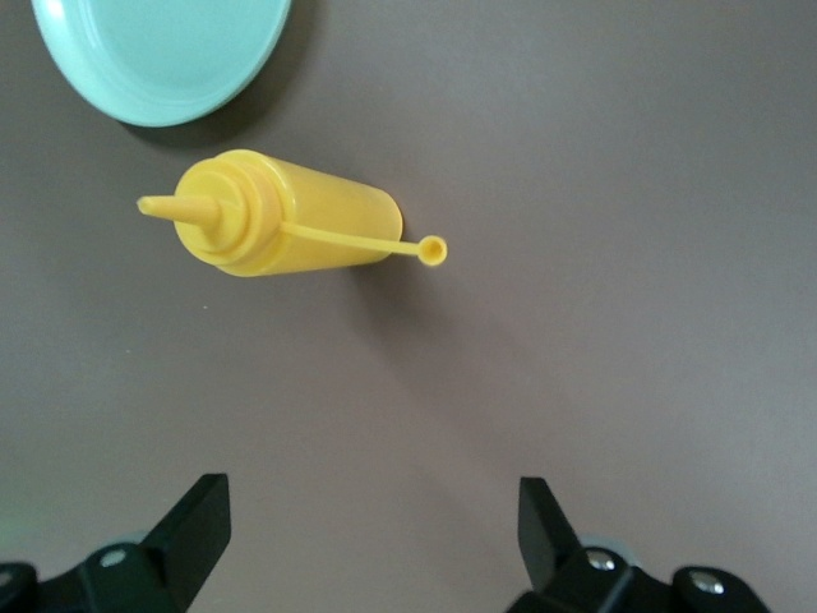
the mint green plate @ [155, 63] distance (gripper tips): 330 mm
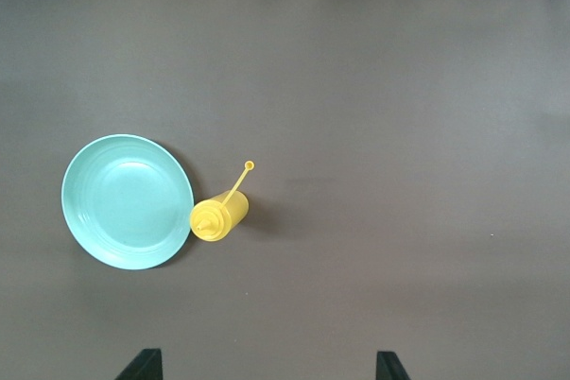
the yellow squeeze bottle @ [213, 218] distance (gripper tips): 259 mm
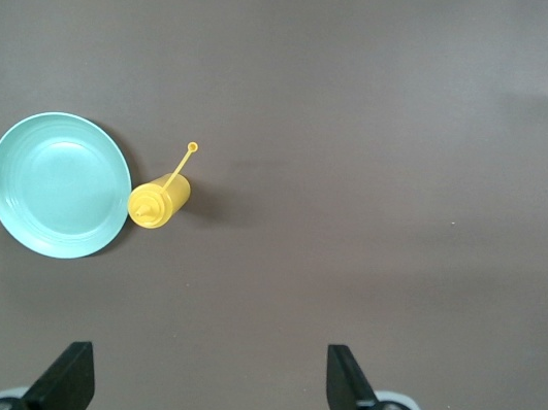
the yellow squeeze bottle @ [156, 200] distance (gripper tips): 264 mm
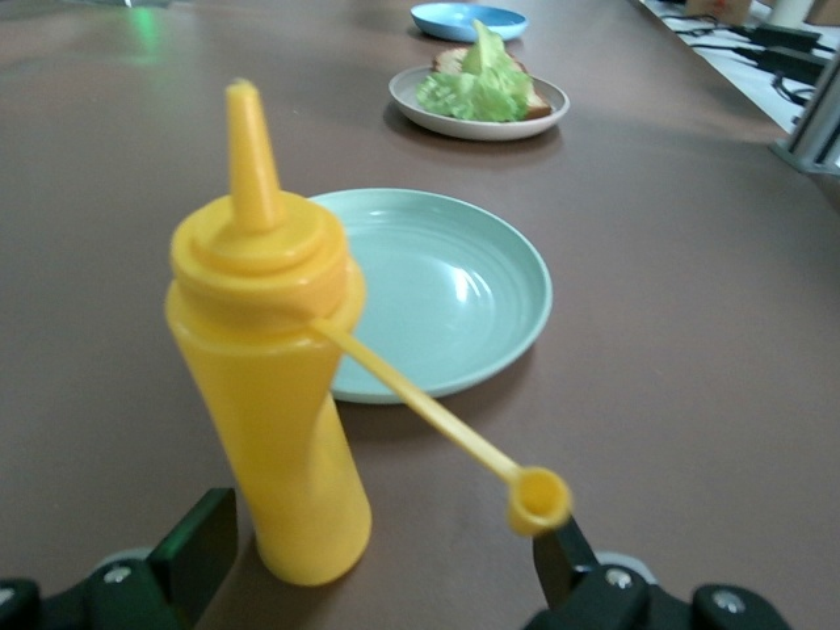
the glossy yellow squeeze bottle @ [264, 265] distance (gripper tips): 97 mm
